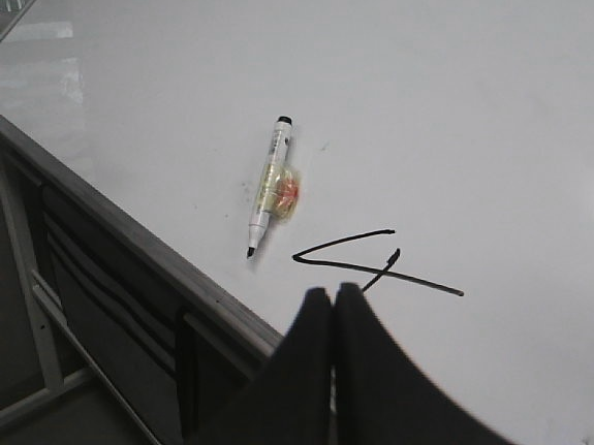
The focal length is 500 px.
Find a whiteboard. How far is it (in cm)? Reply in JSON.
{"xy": [469, 94], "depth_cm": 41.3}
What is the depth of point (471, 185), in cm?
37.8
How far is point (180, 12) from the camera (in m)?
0.64
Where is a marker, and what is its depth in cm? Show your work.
Position in the image: (264, 199)
Edges: (250, 257), (287, 117)
Span in the image = sqrt((287 - 250)^2 + (257 - 117)^2) = 145 px
True span: about 13.4 cm
Depth = focal length * true span / span in the image = 500 * 13.4 / 145 = 46.2 cm
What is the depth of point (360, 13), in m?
0.51
